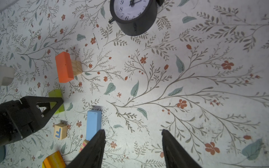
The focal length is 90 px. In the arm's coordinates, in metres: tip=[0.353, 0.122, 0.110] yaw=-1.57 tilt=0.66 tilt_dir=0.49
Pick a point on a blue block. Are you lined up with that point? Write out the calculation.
Blue block: at (93, 123)
Going straight down, the gripper lands at: (150, 114)
Offset right in the picture ≈ -0.121 m
Offset up in the picture ≈ -0.023 m
Picture right, in the arm's axes = (cos(yaw), sin(yaw)) = (cos(-1.57), sin(-1.57)) = (0.001, -1.000)
Picture up, in the arm's axes = (-sin(yaw), cos(yaw)) = (1.000, 0.001)
Move = offset right × picture right + offset up × picture up = -0.121 × (0.001, -1.000) + (-0.023) × (1.000, 0.001) = (-0.023, 0.121) m
Target = tip + move = (0.353, 0.122) + (-0.023, 0.121) = (0.330, 0.243) m
Distance to move = √((-0.023)² + 0.121²) = 0.123 m
Lined up (within 0.02 m)? 0.123 ≥ 0.02, so no
